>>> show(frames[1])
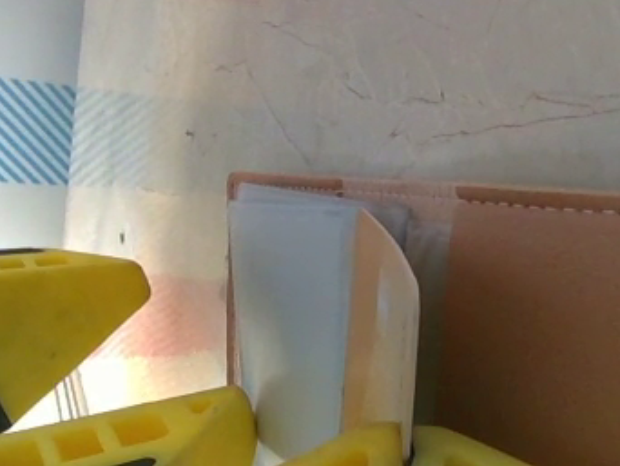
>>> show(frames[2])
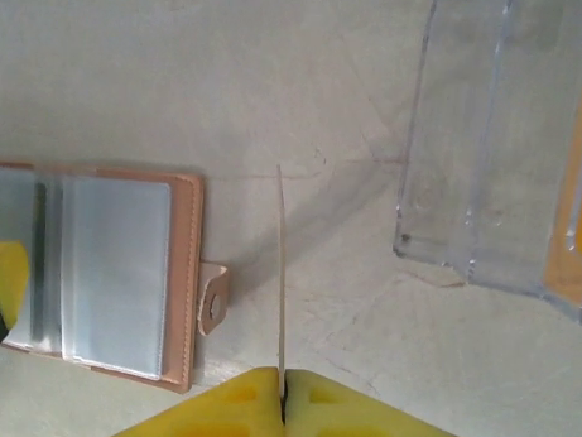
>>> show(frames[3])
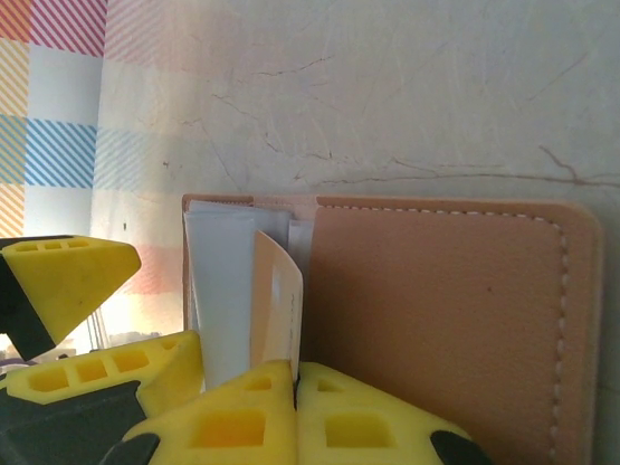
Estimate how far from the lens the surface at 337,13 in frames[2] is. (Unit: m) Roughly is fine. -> 0.20 metres
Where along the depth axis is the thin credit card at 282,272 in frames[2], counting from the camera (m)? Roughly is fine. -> 0.22 metres
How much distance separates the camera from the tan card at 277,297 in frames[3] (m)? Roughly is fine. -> 0.12 metres
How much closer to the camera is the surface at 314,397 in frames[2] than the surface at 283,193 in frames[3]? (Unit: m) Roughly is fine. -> 0.05 metres
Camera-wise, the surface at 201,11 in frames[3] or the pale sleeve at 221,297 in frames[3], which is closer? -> The pale sleeve at 221,297 in frames[3]
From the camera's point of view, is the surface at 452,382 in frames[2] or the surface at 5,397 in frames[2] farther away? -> The surface at 5,397 in frames[2]
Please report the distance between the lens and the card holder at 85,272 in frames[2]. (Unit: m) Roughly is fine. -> 0.26 metres
